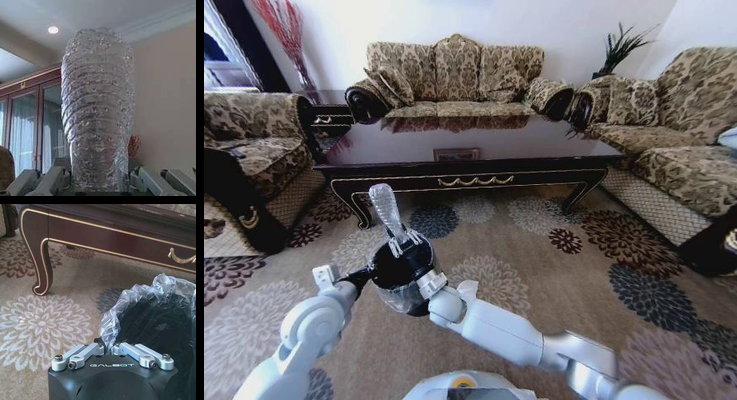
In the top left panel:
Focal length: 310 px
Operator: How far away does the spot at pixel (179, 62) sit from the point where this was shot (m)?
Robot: 3.101 m.
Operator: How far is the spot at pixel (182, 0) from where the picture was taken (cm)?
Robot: 319.4 cm.
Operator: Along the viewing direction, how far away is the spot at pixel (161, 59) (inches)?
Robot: 127.1 in.
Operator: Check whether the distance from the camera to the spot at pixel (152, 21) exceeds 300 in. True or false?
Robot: False.
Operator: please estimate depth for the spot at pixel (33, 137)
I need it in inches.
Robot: 134.8 in.
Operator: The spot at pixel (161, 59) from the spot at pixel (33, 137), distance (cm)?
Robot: 161.1 cm.
